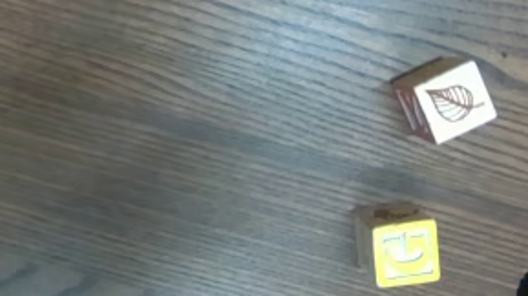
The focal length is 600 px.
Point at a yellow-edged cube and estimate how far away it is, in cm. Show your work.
Location: (397, 238)
Edges: (359, 248), (437, 242)
Span in the image = √((437 - 359)² + (248 - 242)²) = 78 px
True span ≈ 3.5 cm
Distance = focal length · true span / span in the image = 600 · 3.5 / 78 = 26.9 cm
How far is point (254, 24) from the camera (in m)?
0.29
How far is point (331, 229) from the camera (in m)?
0.30
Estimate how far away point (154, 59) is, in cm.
29.4
